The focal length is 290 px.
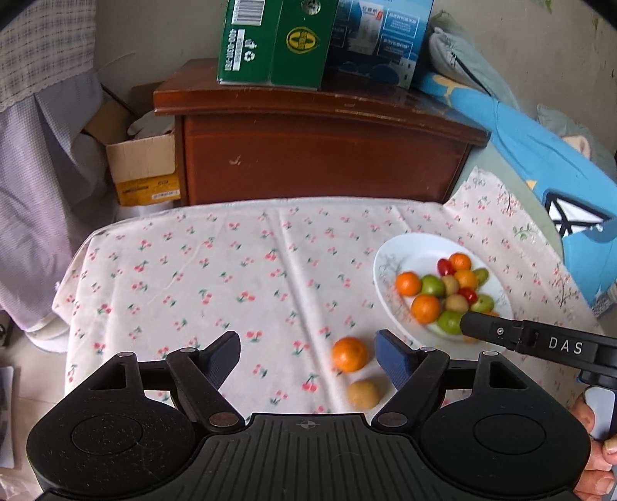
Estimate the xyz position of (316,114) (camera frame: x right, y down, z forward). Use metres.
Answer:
(0.008, -0.174, 0.299)

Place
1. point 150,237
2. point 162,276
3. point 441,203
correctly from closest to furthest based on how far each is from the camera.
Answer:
1. point 162,276
2. point 150,237
3. point 441,203

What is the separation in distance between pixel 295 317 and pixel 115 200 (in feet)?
1.411

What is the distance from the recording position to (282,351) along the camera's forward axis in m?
0.251

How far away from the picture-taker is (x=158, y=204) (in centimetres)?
47.4

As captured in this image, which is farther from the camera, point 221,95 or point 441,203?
point 441,203

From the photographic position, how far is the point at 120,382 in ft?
0.238

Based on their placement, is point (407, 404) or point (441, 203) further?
point (441, 203)

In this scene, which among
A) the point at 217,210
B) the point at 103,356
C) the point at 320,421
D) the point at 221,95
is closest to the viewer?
the point at 320,421

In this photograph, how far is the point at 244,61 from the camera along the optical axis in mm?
239

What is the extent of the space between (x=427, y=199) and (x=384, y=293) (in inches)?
10.31

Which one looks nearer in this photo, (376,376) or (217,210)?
(376,376)

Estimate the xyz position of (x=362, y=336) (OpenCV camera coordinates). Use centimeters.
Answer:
(5.3, 6.9, 27.6)

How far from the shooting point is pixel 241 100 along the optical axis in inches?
10.38

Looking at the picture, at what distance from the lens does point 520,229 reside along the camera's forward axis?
347 mm

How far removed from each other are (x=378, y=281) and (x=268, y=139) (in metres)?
0.211

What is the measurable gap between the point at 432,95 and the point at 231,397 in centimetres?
62.3

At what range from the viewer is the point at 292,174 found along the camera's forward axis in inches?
14.63

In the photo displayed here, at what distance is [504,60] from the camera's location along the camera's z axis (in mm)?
614

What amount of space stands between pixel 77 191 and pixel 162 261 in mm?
253

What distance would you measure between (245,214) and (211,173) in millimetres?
71

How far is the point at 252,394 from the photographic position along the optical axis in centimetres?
21.9

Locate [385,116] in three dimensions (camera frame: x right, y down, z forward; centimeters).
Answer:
(9.5, -18.8, 31.8)
